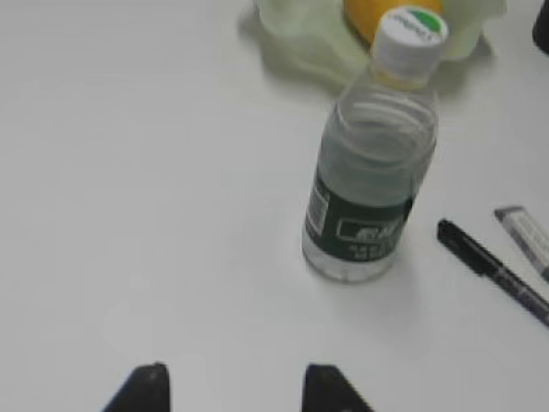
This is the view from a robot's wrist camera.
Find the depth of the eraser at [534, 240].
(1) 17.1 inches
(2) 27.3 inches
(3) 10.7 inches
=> 1
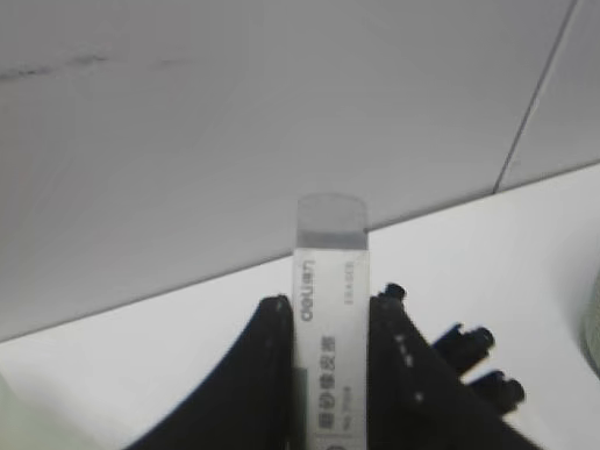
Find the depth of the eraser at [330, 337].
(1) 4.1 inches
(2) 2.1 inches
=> 1
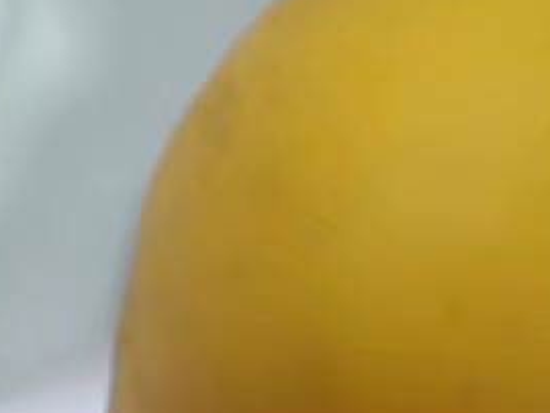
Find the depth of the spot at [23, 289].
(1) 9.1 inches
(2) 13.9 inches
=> 1
